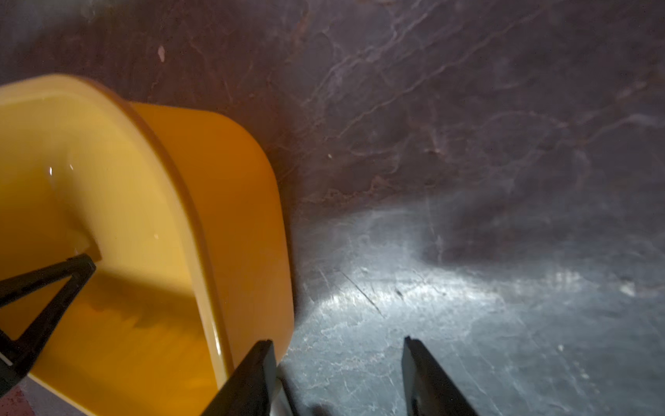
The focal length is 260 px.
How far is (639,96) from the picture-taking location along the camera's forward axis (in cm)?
7.9

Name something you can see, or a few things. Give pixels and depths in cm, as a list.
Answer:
- silvery tube (286, 403): 18.1 cm

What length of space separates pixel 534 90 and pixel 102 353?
27.9 cm

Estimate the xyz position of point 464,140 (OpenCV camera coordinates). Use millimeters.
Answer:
(51, -24, 101)

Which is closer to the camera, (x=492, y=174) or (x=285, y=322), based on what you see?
(x=492, y=174)

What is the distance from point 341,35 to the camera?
108 millimetres

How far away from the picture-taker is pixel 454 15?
92 mm

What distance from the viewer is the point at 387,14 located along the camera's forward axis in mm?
99

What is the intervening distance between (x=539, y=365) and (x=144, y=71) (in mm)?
248

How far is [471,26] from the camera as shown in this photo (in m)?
0.091

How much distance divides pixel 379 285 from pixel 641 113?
11.0 centimetres

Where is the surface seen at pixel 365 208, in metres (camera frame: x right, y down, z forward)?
(0.016, 0.000, 0.125)

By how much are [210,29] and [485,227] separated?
0.154 m

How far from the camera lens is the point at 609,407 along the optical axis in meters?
0.107

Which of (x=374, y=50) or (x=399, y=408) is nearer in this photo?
(x=374, y=50)

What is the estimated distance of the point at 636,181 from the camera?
0.085 metres

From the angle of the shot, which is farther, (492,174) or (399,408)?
(399,408)

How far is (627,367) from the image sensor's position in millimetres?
100
